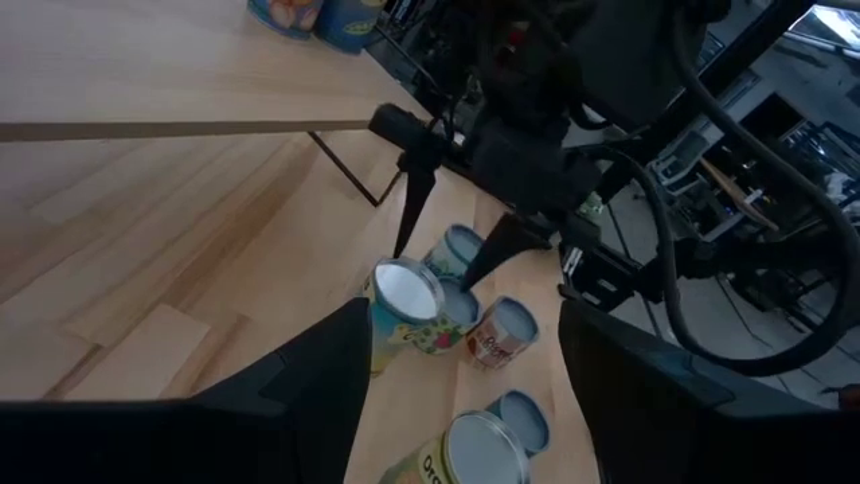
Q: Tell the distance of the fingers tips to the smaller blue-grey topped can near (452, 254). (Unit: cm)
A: 36.3 cm from the fingertips.
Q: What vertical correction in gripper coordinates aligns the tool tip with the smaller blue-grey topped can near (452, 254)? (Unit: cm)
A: Move 11.5 cm down.
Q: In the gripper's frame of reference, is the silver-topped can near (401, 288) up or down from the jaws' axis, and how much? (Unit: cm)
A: Move the gripper 10.0 cm down.
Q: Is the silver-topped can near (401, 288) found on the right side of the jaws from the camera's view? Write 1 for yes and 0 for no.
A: 0
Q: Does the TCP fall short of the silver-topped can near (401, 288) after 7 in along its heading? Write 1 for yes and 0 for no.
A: 1
